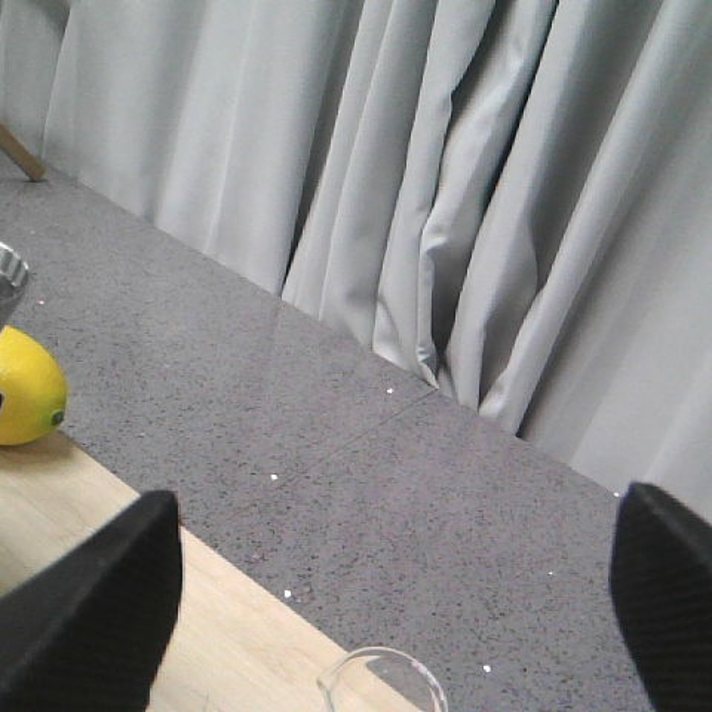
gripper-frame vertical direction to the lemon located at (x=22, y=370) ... down
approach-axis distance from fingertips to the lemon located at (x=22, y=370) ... 26.9 centimeters
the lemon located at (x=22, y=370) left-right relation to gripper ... left
